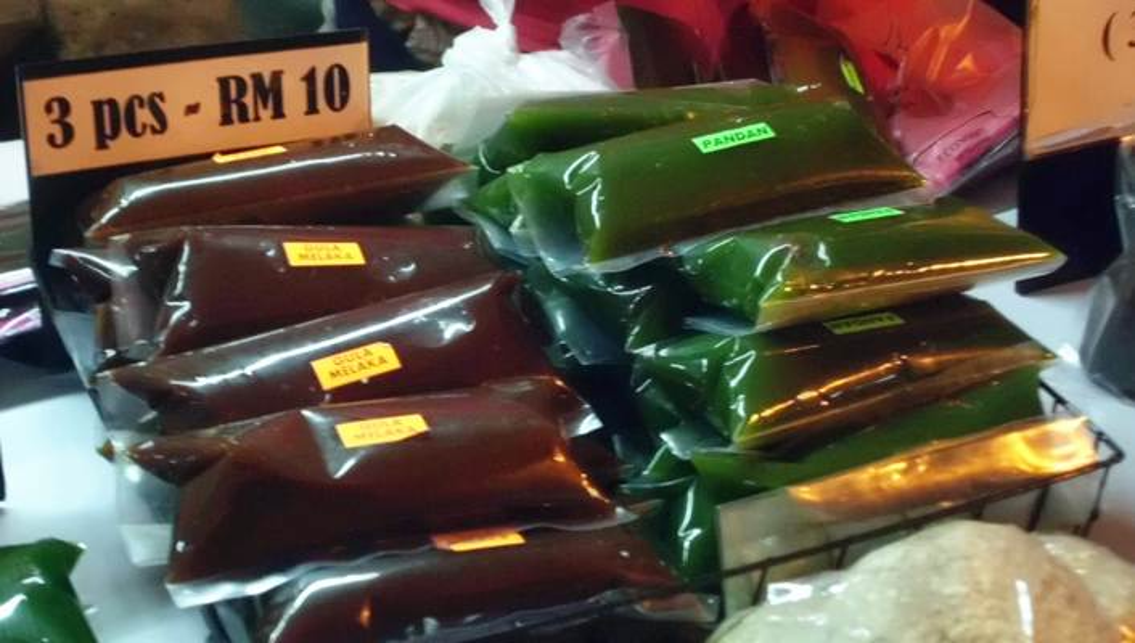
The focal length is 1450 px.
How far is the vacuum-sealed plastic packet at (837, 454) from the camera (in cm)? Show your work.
Endpoints: (668, 545), (1035, 370)
Real size ≈ 19.2 cm
Apparent size = sqrt((1035 - 668)^2 + (545 - 370)^2) = 407 px
Distance from the camera = focal length * real size / apparent size = 1450 * 19.2 / 407 = 68.4 cm
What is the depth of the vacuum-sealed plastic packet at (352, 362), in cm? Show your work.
Endpoints: (121, 393), (532, 321)
Real size ≈ 19.9 cm
Apparent size = sqrt((532 - 121)^2 + (393 - 321)^2) = 417 px
Distance from the camera = focal length * real size / apparent size = 1450 * 19.9 / 417 = 69.2 cm
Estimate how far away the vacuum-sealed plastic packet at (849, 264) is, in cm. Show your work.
Endpoints: (697, 293), (1035, 238)
Real size ≈ 16.8 cm
Apparent size = sqrt((1035 - 697)^2 + (293 - 238)^2) = 342 px
Distance from the camera = focal length * real size / apparent size = 1450 * 16.8 / 342 = 71.2 cm
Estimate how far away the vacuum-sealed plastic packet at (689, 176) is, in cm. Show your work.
Endpoints: (522, 230), (887, 142)
Real size ≈ 19.6 cm
Apparent size = sqrt((887 - 522)^2 + (230 - 142)^2) = 375 px
Distance from the camera = focal length * real size / apparent size = 1450 * 19.6 / 375 = 75.8 cm
